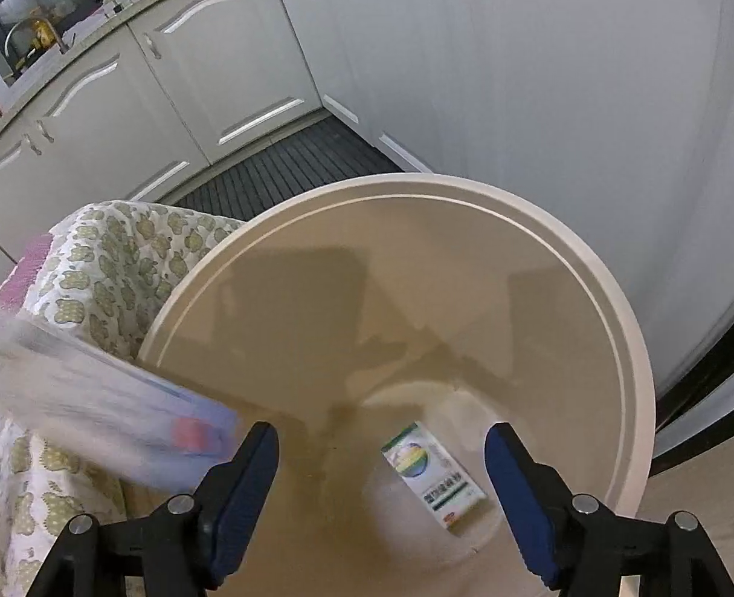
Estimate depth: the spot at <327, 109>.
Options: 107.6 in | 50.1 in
50.1 in
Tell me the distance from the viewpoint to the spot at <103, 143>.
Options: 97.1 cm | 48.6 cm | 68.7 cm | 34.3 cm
97.1 cm
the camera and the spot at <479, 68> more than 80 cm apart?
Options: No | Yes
No
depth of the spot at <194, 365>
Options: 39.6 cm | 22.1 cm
22.1 cm
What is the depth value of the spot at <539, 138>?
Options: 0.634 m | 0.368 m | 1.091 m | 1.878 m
0.368 m
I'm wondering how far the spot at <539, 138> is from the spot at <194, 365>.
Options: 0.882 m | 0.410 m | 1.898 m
0.410 m
